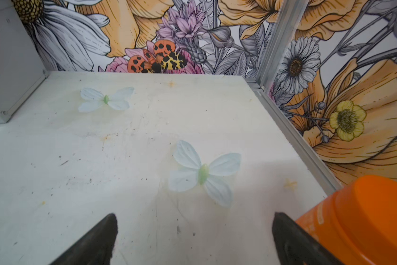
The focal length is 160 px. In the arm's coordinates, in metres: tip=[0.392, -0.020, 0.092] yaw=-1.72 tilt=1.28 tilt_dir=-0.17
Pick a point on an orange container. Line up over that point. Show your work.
Orange container: at (370, 222)
Where the gripper would land: (186, 257)
Offset right in the picture ≈ 0.096 m
Offset up in the picture ≈ -0.003 m
Picture right, in the arm's axes = (cos(yaw), sin(yaw)) = (cos(-1.72), sin(-1.72)) = (-0.149, -0.989)
Picture up, in the arm's axes = (-sin(yaw), cos(yaw)) = (0.989, -0.149)
Move = offset right × picture right + offset up × picture up = 0.096 × (-0.149, -0.989) + (-0.003) × (0.989, -0.149) = (-0.017, -0.094) m
Goal = tip + move = (0.392, -0.020) + (-0.017, -0.094) = (0.375, -0.114) m
Distance to move = √((-0.017)² + (-0.094)²) = 0.096 m
Lined up already (within 0.02 m)? 0.096 ≥ 0.02, so no
